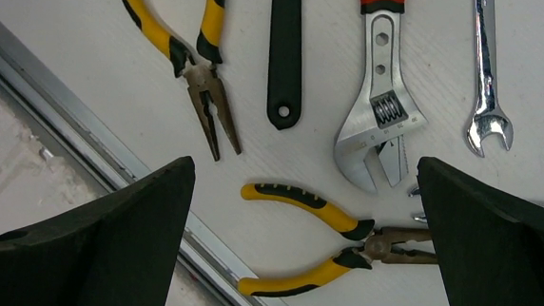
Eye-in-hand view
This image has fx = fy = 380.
<question>Which direction, left or right, would a camera pan that heads toward the silver wrench at (485, 39)?
(1) left (2) right</question>
<answer>2</answer>
<question>Shifting the gripper to the camera's right: is that moving closer to the silver wrench at (485, 39)?
(1) yes (2) no</question>
<answer>1</answer>
<question>If the red-handled wrench at (382, 20) were shoved sideways into the black-handled wrench at (283, 2), which side of the red-handled wrench at (382, 20) would take the hit, left or right, as the camera sees it?
(1) left (2) right</question>
<answer>1</answer>
<question>Of the two sideways gaps around the red-handled wrench at (382, 20), is the gap to the left border the smaller one?
(1) yes (2) no</question>
<answer>2</answer>
